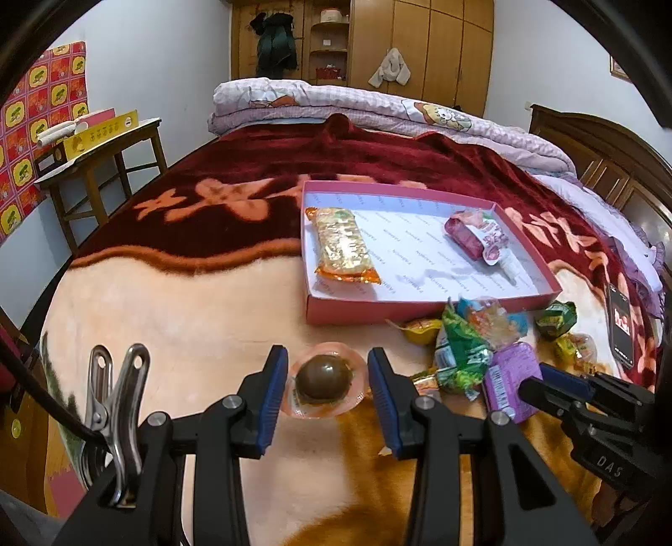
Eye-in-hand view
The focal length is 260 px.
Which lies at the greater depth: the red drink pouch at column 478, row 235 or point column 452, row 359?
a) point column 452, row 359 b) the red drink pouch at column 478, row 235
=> b) the red drink pouch at column 478, row 235
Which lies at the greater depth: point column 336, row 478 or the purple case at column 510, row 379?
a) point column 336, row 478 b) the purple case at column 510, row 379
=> b) the purple case at column 510, row 379
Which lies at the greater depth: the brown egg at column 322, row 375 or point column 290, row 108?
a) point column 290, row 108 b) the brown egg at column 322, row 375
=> a) point column 290, row 108
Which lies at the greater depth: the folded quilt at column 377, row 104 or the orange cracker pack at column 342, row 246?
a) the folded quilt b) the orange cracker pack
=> a) the folded quilt
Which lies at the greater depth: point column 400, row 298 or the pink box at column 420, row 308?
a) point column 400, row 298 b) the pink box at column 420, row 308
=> a) point column 400, row 298
